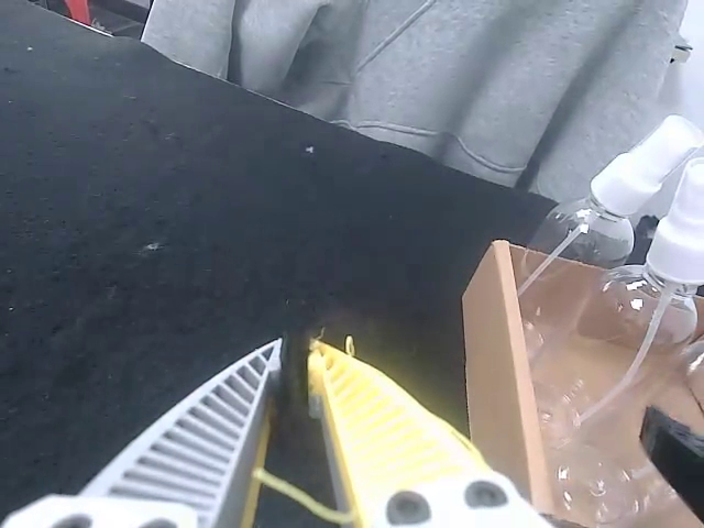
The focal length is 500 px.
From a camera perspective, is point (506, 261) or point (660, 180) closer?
point (660, 180)

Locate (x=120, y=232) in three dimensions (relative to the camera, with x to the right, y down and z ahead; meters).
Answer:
(-0.125, -0.015, 0.285)

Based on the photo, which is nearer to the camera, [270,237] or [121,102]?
[270,237]

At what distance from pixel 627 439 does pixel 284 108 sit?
1.146 feet

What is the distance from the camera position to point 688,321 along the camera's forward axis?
21.6cm

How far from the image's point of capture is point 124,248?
27.8 centimetres

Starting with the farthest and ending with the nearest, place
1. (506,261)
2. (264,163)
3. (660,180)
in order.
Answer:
(264,163), (506,261), (660,180)

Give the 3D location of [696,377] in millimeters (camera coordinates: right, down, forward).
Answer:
(218, 73, 306)

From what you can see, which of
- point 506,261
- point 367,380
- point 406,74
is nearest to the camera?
point 367,380

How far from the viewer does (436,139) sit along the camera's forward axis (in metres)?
0.57

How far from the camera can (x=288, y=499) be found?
0.20 meters

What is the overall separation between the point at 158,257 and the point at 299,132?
18.5 cm

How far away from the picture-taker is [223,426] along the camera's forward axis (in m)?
0.10

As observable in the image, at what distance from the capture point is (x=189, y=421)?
98 millimetres

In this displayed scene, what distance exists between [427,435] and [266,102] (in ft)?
1.28

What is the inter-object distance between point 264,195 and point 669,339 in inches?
9.61

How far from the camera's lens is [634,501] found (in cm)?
24.2

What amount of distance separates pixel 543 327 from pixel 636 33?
0.41 m

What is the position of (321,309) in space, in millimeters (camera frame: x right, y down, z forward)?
(-11, 29, 279)

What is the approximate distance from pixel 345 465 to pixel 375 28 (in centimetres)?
50.7

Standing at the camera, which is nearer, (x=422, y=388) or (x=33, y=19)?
(x=422, y=388)

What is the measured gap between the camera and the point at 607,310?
24.1 cm

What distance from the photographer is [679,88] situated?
55.82 inches
